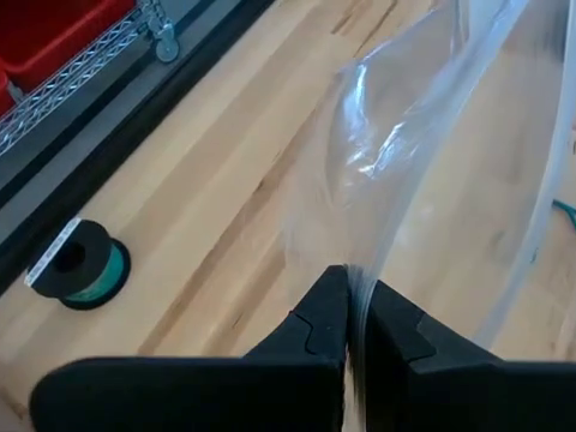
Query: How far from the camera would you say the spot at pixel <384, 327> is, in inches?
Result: Its depth is about 2.7 inches.
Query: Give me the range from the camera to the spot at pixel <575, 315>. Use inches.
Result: That's 10.5 inches.
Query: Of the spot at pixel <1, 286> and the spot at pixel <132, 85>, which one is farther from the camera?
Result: I'd go with the spot at pixel <132, 85>.
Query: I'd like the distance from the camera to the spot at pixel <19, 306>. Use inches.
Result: That's 13.1 inches.
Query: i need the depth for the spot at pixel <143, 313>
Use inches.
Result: Looks like 12.4 inches.
